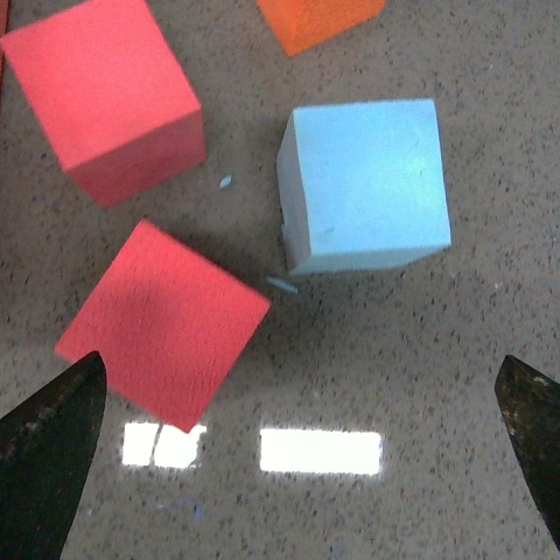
Measured at the fingertips, my distance to the blue block located at column 359, row 163 is 10.9 centimeters.
